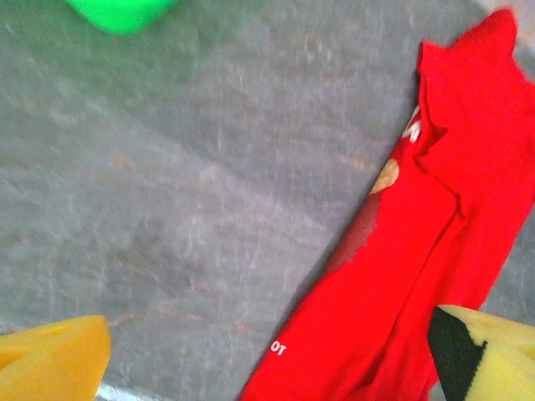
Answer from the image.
distance gripper fingertips→the red cloth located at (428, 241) (cm)? Digits only.
Answer: 32.4
distance gripper fingertips→the green basket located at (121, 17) (cm)? Digits only.
Answer: 25.6
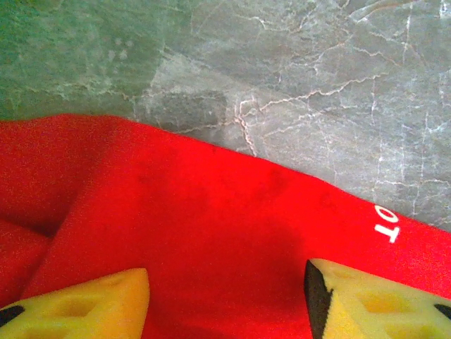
distance gripper fingertips→the red cloth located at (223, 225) (cm)? Digits only.
Answer: 1.6
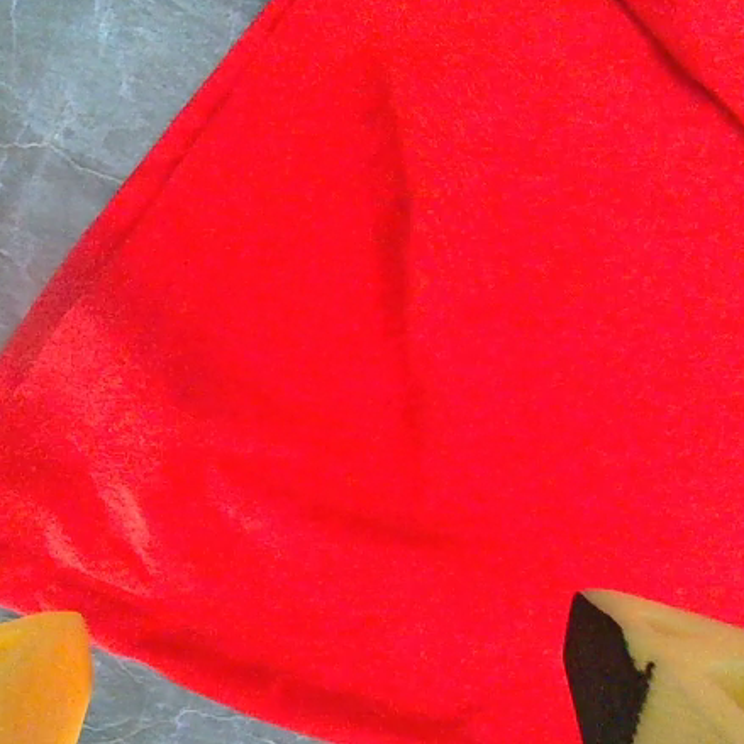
distance gripper fingertips→the red cloth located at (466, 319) (cm)? Digits only.
Answer: 9.0
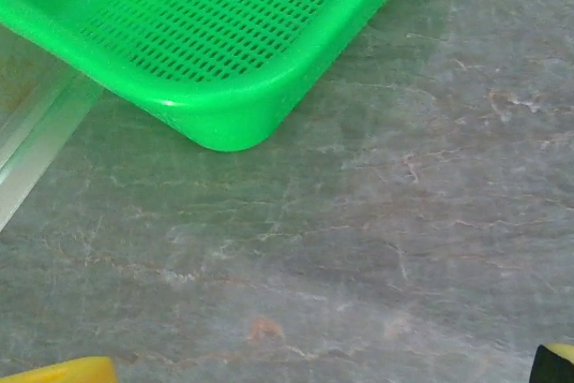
distance gripper fingertips→the green basket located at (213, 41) (cm)? Digits only.
Answer: 28.4
